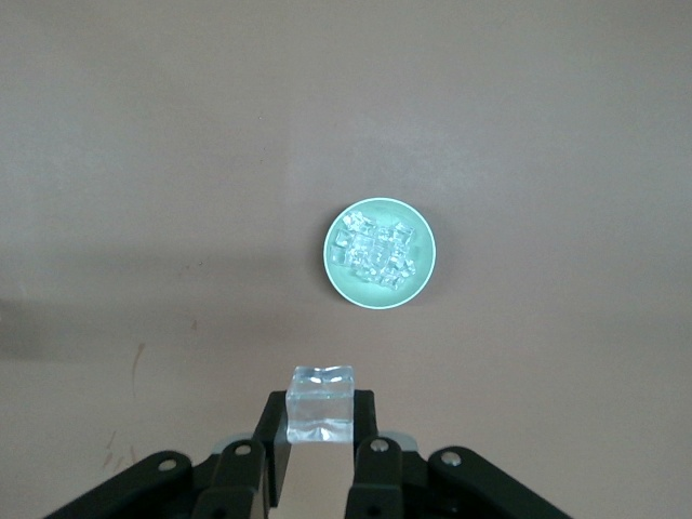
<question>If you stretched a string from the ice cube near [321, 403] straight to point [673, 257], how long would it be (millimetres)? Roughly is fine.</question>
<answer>~628mm</answer>
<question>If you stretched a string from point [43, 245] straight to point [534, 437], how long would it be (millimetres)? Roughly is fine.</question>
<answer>~723mm</answer>
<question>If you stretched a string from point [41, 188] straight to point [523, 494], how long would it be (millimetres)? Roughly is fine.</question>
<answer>~627mm</answer>
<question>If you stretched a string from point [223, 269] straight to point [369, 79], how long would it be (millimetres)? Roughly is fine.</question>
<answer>~308mm</answer>
